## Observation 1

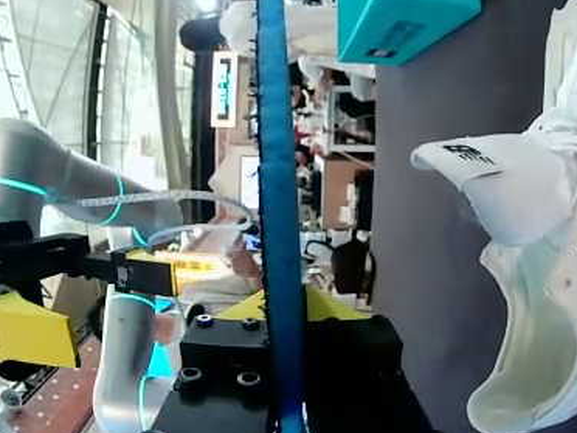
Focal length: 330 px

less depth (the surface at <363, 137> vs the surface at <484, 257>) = The surface at <484, 257>.
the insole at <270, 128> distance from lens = 71 mm.
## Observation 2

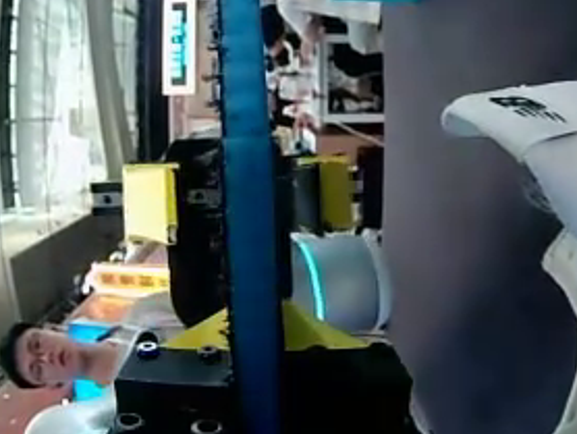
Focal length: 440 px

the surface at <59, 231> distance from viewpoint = 5602 mm.
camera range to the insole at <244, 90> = 70 mm.
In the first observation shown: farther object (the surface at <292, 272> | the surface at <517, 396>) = The surface at <517, 396>.
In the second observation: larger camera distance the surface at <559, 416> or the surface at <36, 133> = The surface at <36, 133>.
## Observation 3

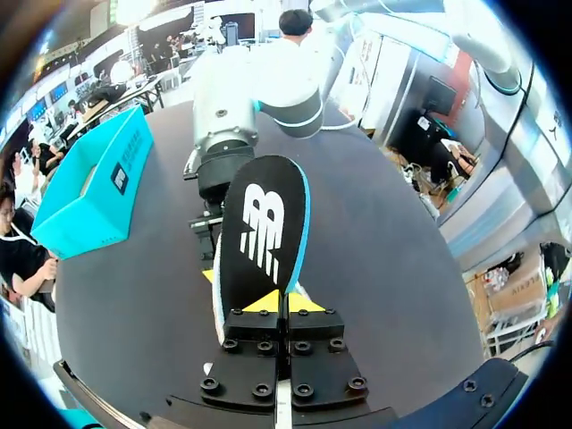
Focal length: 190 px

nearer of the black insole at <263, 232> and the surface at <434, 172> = The black insole at <263, 232>.
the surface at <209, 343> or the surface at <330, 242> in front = The surface at <209, 343>.
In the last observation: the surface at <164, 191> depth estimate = 345 mm.
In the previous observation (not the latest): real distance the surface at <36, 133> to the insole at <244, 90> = 6342 mm.
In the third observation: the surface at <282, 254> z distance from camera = 114 mm.
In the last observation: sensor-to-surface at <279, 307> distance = 95 mm.
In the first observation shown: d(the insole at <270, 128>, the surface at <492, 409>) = 209 mm.
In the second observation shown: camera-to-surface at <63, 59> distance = 5268 mm.
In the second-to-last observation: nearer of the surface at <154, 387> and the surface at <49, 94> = The surface at <154, 387>.
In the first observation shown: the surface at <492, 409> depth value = 149 mm.
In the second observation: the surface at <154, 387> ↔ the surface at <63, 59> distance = 6453 mm.
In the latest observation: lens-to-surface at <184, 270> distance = 260 mm.
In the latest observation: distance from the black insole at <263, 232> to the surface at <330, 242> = 206 mm.
